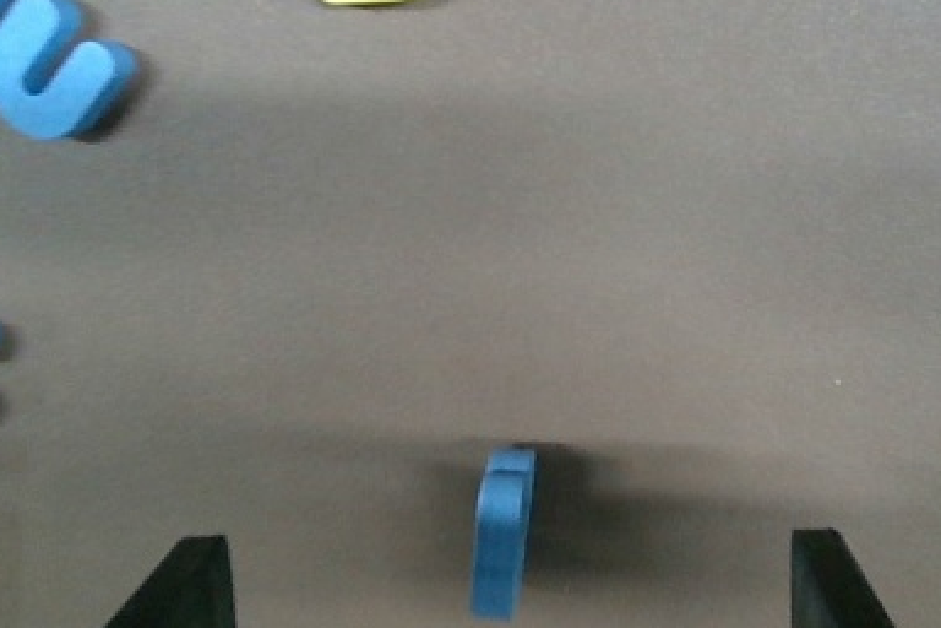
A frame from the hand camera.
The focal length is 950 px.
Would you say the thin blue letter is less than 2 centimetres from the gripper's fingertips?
yes

